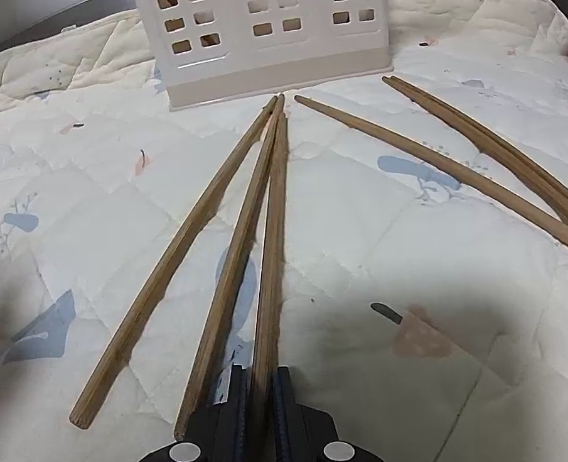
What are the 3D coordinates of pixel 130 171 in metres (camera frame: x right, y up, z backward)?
(-0.100, 0.041, -0.239)

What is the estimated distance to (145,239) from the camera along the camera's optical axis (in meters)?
0.19

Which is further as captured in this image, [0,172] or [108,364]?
[0,172]

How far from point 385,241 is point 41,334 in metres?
0.16

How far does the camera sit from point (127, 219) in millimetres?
202

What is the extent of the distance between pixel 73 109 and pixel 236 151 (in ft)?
0.79

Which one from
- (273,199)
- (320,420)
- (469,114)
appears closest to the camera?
(320,420)

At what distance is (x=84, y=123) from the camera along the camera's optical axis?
31.9cm

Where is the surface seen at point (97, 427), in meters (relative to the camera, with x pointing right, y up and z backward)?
(-0.068, -0.070, -0.115)

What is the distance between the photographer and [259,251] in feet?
0.55

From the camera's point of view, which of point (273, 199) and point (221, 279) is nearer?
point (221, 279)

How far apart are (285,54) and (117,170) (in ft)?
0.50

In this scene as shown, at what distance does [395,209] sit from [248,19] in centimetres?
18.1

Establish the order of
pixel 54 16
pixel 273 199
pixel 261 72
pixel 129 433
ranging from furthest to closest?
pixel 54 16 → pixel 261 72 → pixel 273 199 → pixel 129 433

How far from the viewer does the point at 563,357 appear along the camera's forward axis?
0.11 m

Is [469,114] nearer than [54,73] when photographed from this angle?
Yes

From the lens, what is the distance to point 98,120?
0.32m

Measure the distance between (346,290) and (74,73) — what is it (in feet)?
1.24

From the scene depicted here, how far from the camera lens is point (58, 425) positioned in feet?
0.38

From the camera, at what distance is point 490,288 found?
13.8 cm

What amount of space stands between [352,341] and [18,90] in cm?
43.8

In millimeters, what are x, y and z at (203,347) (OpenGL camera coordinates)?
(-29, -42, -133)

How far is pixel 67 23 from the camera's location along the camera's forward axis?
0.33 m
